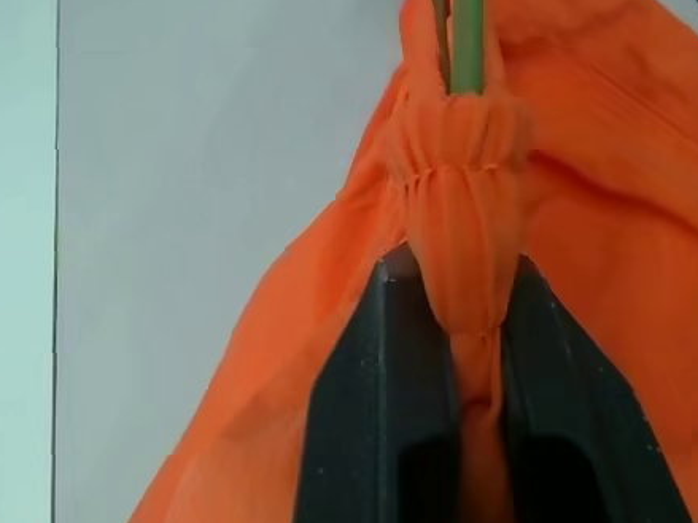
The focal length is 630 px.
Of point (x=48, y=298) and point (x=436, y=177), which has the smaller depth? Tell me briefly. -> Point (x=436, y=177), by the look of it.
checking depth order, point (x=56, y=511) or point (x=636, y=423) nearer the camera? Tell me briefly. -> Closer: point (x=636, y=423)
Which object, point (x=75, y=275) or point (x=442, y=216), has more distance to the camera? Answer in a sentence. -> It would be point (x=75, y=275).
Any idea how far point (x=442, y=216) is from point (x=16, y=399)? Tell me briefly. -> Close to 31.7 cm.
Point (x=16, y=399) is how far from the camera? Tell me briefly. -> 32.4 cm or so.
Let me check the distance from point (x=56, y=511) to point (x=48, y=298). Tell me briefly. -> Approximately 11.3 cm.
